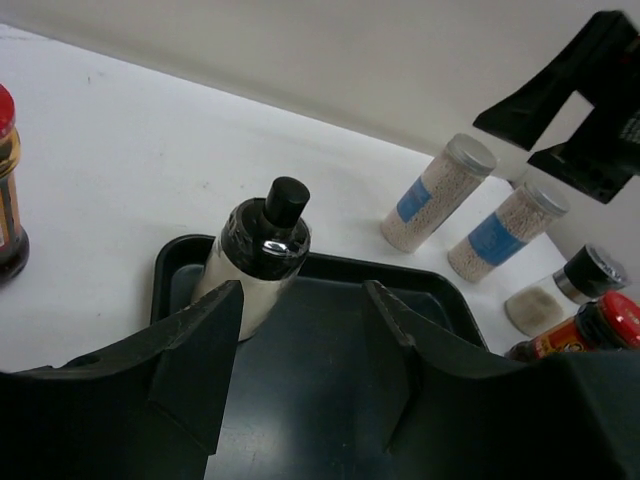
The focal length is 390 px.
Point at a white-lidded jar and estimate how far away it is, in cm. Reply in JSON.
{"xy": [456, 172], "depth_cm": 41.8}
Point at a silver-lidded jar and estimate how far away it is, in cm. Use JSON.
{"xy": [541, 305], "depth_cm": 49.0}
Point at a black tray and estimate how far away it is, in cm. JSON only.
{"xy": [301, 417], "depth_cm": 30.1}
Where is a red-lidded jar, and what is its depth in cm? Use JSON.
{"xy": [605, 324], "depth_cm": 36.2}
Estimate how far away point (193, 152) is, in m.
0.445
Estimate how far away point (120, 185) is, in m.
0.369
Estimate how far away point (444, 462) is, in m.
0.066
